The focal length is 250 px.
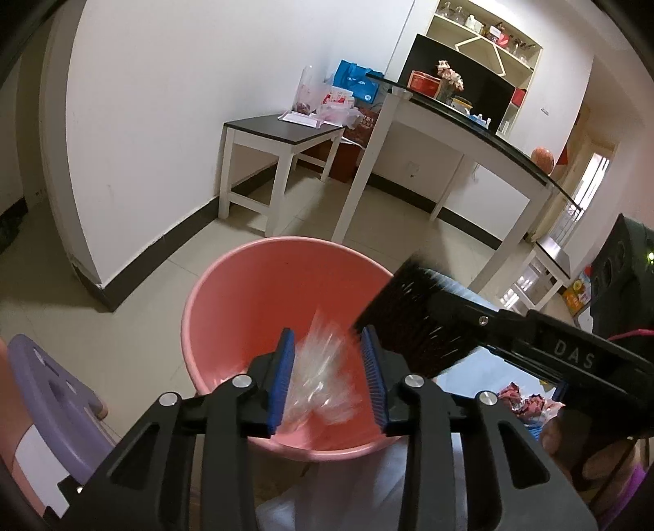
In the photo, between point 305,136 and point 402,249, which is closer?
point 305,136

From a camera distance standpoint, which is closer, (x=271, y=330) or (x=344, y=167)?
(x=271, y=330)

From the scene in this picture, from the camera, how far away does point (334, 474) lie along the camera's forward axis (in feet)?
0.53

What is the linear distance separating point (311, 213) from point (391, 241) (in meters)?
0.48

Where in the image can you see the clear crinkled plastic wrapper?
(319, 380)

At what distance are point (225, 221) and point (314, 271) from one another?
0.93 metres

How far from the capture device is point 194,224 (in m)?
0.92

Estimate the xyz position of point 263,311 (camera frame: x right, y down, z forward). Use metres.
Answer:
(-0.078, 0.051, 0.295)

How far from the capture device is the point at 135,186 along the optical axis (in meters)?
0.53

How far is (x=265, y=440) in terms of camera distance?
120 millimetres

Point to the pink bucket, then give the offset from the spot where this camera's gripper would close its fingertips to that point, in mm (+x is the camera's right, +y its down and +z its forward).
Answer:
(229,286), offset (-97, -18, 105)

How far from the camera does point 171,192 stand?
0.71 metres

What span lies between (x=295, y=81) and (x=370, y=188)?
100.8 cm

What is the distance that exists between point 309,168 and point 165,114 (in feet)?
4.51

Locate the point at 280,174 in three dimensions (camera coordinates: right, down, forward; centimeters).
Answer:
(-17.7, -35.6, 88.7)

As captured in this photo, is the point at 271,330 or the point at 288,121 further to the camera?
the point at 288,121

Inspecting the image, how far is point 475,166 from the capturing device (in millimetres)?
1583

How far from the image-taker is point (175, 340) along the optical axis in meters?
0.62

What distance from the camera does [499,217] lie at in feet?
5.78
